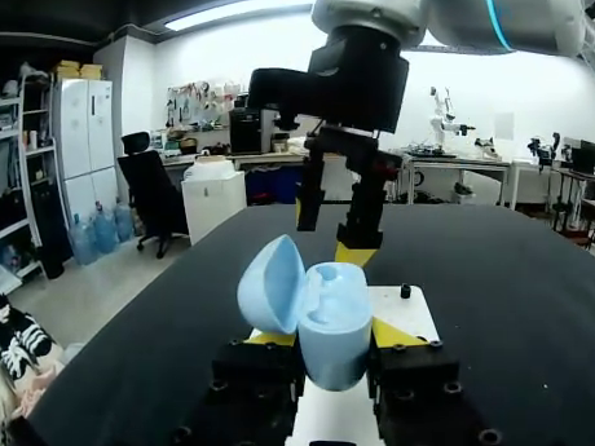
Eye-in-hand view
Range to the spot at column 313, row 338? [feet] -> 0.3 feet.
When you look at this photo, can you tell me which of the two, the spot at column 168, row 70 or the spot at column 541, row 175, is positioned farther away from the camera that took it? -> The spot at column 168, row 70.
Any idea how far the spot at column 441, row 274 is from the spot at column 527, row 176? [feet] -> 11.9 feet.
Report the depth value at the spot at column 527, row 176. [feet] -> 8.4 feet.
depth of the spot at column 150, row 57
[feet] -> 9.8 feet.
What's the z-distance of the spot at column 441, row 274 from the camera? [feet] -> 1.0 feet.
So is the spot at column 170, row 146 further from the camera than 20 feet, would you say? -> Nope.
